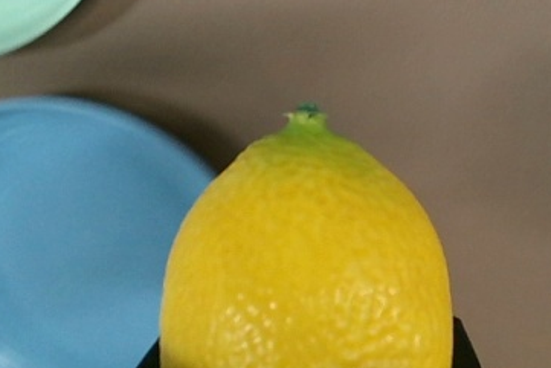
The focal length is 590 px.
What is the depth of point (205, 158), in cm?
28.9
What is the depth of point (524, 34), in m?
0.258
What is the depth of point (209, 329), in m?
0.111
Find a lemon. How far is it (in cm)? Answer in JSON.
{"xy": [309, 312], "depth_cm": 10.8}
